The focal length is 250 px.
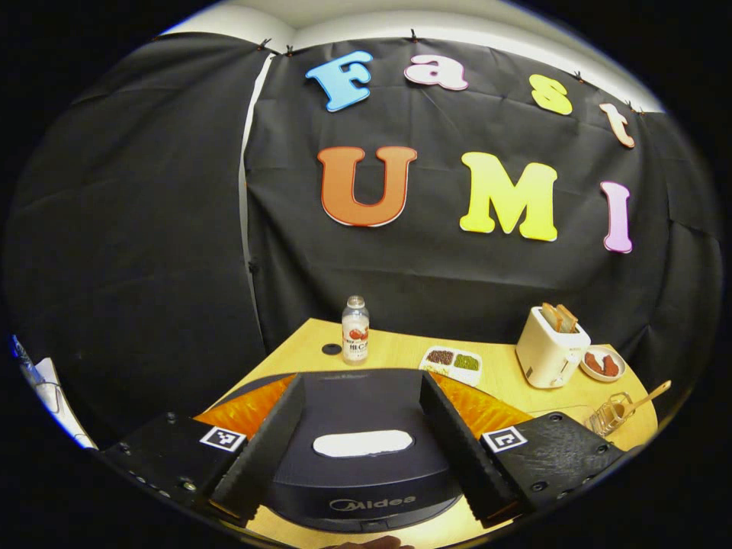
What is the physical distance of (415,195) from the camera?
65.6cm

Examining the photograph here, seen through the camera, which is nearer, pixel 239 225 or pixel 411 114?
pixel 411 114

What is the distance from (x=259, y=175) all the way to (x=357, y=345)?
2.310 ft

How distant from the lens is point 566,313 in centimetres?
42.7

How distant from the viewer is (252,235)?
0.795 metres

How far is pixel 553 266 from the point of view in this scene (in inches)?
23.45

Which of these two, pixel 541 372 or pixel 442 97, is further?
pixel 442 97

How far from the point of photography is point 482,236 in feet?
2.099

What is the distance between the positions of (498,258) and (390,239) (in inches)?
13.04

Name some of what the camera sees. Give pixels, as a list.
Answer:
- dark rice cooker lid [358,476]
- holder [610,415]
- wooden spoon [649,397]

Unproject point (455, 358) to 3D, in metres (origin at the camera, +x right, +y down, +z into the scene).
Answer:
(0.226, 0.243, 0.554)

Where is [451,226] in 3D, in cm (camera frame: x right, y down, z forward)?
(24.3, -15.6, 65.6)

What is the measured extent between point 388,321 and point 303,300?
313mm

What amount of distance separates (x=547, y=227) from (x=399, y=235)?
468mm

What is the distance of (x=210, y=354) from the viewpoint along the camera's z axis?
72.2 centimetres

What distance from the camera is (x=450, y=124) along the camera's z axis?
56.8 cm

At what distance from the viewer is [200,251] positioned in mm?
651

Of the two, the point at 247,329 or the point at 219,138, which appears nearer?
the point at 219,138
